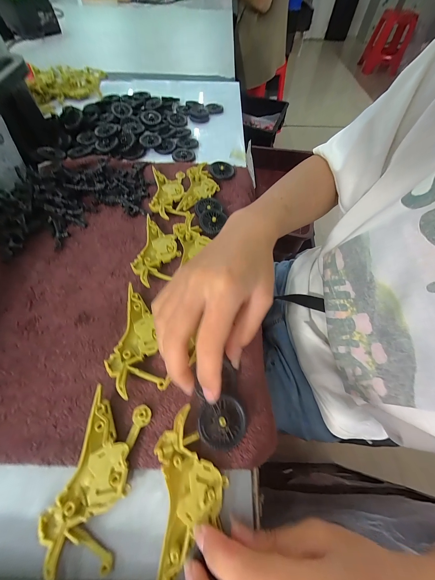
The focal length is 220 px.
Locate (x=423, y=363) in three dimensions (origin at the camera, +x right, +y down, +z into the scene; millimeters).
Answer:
(179, 64, 192)

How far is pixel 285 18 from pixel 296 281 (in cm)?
178.8

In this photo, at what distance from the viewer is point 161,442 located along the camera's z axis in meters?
0.164

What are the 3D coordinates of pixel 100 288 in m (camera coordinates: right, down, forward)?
(-0.130, -0.001, 0.243)

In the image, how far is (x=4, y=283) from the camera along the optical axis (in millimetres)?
243

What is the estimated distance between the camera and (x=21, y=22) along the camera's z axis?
698 mm

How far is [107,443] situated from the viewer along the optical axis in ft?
0.539

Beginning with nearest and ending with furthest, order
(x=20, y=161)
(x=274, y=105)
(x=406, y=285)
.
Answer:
(x=406, y=285) < (x=20, y=161) < (x=274, y=105)

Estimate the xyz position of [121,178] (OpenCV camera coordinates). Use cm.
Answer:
(-13.9, -16.1, 32.0)

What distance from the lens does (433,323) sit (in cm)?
18.8

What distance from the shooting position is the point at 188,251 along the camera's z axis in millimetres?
259

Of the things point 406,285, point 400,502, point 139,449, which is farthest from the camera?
point 400,502

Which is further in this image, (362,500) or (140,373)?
(362,500)

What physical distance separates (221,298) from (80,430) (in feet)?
0.523

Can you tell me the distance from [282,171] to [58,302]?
998 millimetres

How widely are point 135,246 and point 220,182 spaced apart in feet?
0.523

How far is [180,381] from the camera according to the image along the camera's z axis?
0.506 feet

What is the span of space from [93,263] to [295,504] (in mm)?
410

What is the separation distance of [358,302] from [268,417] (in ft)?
0.507

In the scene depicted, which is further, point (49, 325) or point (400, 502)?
point (400, 502)

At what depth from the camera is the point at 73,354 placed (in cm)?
20.7

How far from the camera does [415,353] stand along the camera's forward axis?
0.647 ft

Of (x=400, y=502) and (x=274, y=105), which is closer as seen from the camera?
(x=400, y=502)
